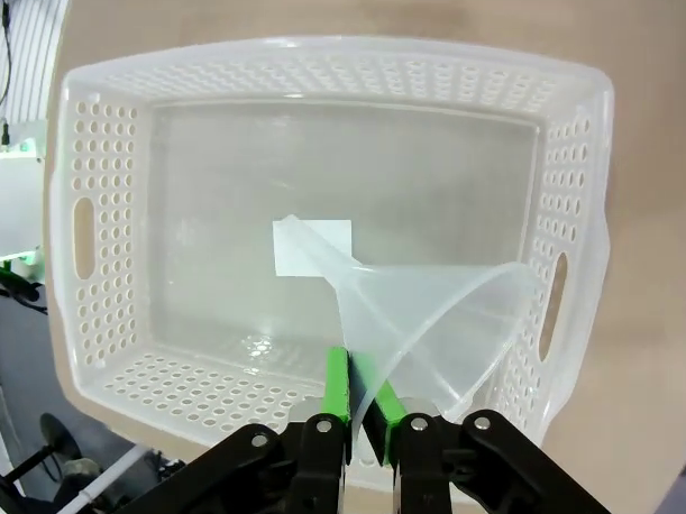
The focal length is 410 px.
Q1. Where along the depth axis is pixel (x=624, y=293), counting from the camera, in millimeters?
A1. 212 mm.

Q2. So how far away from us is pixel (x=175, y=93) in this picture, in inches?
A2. 9.5 in.

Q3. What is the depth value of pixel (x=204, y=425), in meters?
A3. 0.219 m.

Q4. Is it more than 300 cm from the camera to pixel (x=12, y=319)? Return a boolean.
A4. False

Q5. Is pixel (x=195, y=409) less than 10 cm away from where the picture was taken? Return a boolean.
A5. False

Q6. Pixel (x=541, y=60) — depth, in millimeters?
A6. 136 mm.

